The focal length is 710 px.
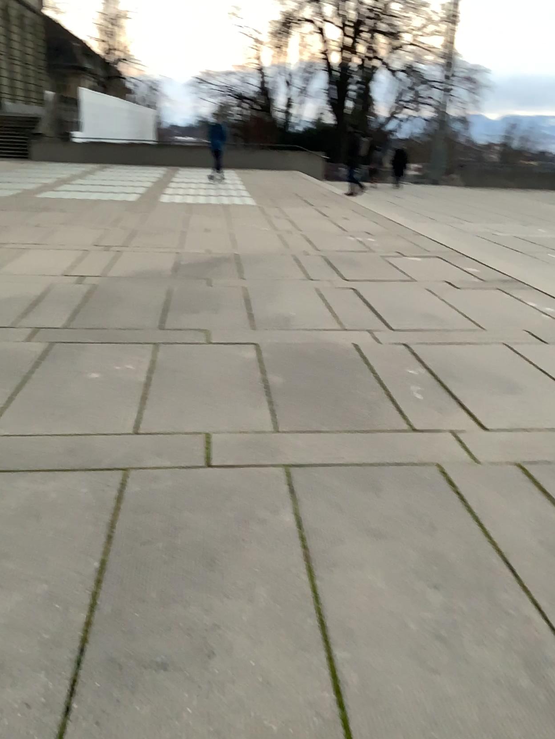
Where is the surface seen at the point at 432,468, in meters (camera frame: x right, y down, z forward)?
(0.74, 0.47, 3.40)

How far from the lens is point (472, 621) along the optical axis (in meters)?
2.31

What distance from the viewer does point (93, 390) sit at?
4.20 meters

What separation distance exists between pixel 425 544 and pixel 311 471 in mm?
756

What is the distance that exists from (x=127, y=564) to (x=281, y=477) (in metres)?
0.93

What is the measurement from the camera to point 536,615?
2355 millimetres

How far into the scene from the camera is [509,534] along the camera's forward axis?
2825 millimetres

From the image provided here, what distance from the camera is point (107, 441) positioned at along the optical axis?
11.7 ft

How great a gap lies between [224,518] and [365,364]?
2151 millimetres

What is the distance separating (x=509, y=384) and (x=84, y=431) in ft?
8.65

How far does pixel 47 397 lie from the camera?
4093 millimetres

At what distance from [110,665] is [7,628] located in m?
0.39

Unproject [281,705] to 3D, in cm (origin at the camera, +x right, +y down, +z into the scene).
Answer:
(1, 92, 194)

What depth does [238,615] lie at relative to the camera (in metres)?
2.30

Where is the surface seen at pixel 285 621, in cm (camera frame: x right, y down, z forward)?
(2, 81, 227)

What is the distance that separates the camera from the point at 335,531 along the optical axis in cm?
282

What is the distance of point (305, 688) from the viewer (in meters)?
2.00
